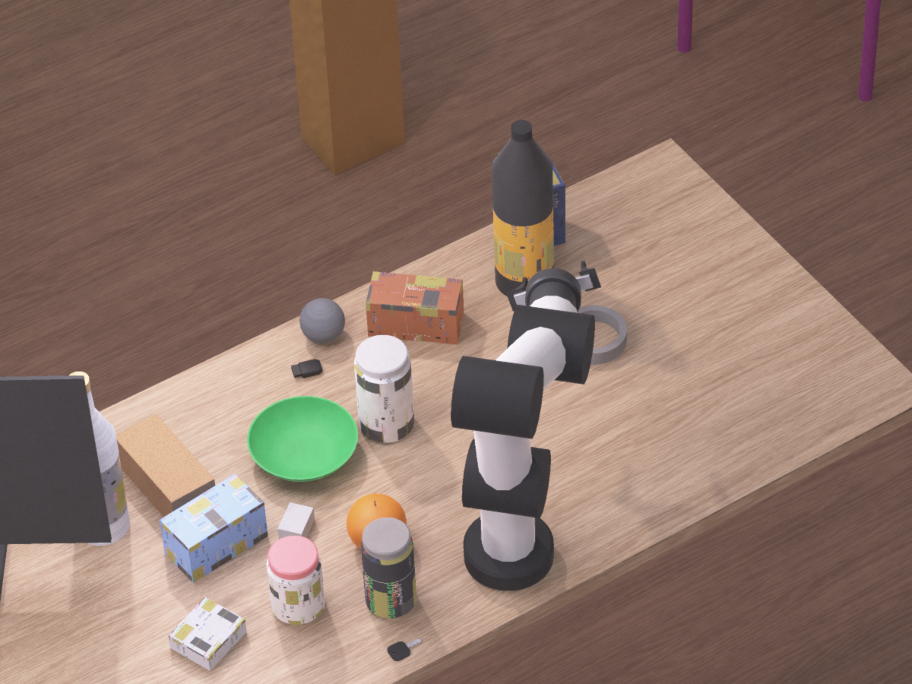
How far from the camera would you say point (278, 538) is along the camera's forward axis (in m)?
4.45

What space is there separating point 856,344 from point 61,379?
4.010ft

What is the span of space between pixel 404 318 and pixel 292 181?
1.54m

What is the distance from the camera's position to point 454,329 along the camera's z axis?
466.2cm

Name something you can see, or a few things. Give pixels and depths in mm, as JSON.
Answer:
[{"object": "block", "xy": [296, 520], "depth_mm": 4431}, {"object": "jar", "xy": [388, 568], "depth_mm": 4258}]

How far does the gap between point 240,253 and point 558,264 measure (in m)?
1.36

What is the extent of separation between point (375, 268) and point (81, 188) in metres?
0.61

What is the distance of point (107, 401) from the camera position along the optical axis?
18.983ft

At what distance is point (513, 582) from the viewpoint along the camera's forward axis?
171.34 inches

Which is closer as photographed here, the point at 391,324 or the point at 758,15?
the point at 391,324

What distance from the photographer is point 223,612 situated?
14.179 feet

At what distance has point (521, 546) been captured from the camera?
434.4 cm

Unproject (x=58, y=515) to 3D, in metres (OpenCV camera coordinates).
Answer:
(-0.535, 0.234, 4.312)

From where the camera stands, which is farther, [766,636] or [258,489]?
[766,636]

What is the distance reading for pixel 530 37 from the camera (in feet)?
21.08

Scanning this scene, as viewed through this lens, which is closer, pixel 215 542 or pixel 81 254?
pixel 215 542

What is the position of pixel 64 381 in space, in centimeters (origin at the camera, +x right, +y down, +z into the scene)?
(-50.4, 5.1, 411.5)

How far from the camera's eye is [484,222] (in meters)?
6.07
